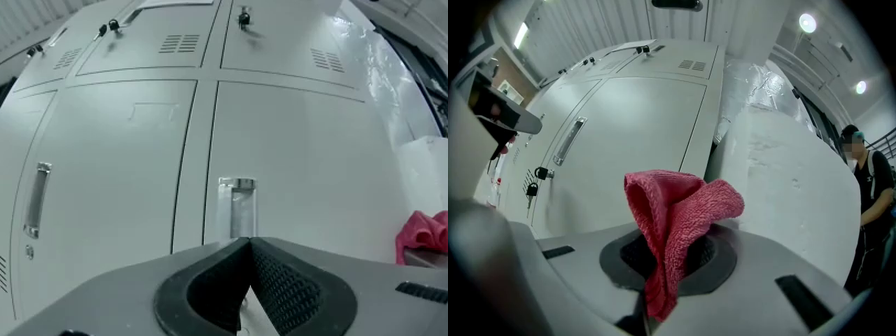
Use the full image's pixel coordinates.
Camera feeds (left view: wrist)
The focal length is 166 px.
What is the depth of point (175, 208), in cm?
16.4
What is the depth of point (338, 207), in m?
0.18
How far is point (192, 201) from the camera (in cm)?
16.9
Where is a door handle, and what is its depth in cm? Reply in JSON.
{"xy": [238, 205], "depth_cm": 17.2}
